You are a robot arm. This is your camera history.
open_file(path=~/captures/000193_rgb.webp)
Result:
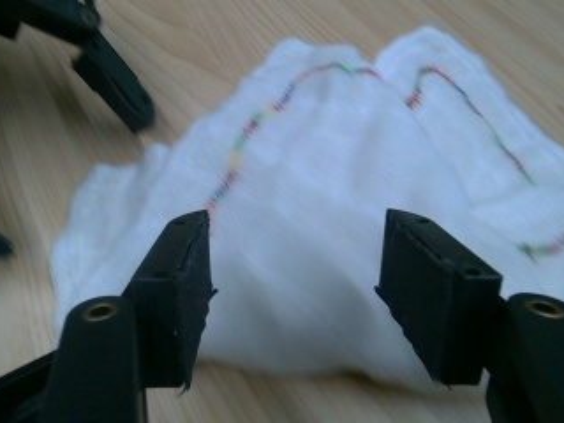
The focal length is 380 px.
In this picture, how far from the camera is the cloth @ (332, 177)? 0.16 m.
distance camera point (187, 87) 0.20 m.
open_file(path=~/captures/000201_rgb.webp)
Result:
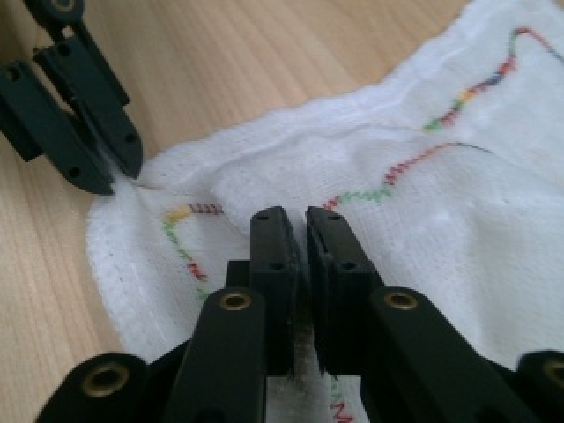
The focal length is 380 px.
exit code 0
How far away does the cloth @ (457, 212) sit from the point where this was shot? 0.11 m.
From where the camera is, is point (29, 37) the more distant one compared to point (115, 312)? Yep.
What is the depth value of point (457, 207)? 0.11 m.
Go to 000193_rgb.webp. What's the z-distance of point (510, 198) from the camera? 0.19 m.
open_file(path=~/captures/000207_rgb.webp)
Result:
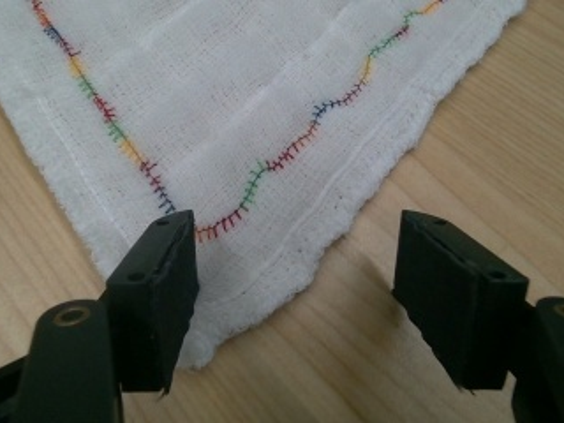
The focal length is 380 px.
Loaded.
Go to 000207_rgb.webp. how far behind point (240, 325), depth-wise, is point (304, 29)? 0.05 m.
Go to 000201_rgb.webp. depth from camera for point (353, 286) 0.07 m.
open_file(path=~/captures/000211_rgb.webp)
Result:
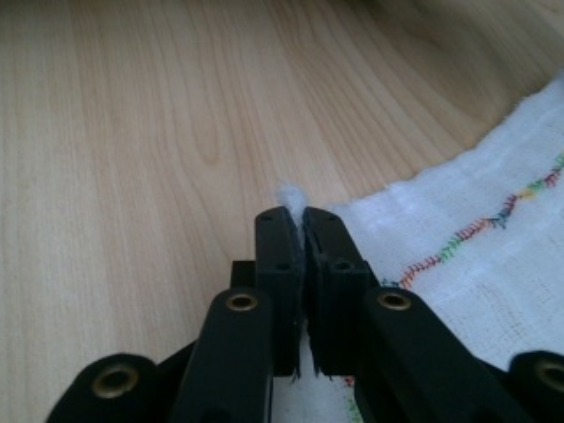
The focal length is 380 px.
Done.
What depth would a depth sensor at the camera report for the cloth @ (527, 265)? 0.14 m.
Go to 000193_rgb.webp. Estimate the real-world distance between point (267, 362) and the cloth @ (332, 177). 0.08 m.
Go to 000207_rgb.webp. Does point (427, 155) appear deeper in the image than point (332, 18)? Nope.
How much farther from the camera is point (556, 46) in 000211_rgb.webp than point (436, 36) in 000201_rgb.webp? 0.03 m.
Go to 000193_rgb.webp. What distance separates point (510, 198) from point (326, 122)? 0.10 m.
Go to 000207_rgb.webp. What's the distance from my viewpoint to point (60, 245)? 0.11 m.
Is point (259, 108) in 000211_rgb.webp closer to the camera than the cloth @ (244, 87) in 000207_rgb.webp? Nope.
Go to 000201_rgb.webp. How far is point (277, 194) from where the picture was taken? 0.11 m.
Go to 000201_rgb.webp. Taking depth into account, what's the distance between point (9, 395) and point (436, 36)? 0.22 m.
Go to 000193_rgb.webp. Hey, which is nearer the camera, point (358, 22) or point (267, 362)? Point (267, 362).
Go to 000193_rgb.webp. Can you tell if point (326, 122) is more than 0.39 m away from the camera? Nope.
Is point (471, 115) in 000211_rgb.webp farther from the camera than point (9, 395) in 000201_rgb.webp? Yep.
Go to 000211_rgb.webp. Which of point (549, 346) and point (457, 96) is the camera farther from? Point (457, 96).
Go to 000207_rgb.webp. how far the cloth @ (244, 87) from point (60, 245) 0.08 m.
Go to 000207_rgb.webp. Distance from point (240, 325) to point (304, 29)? 0.12 m.
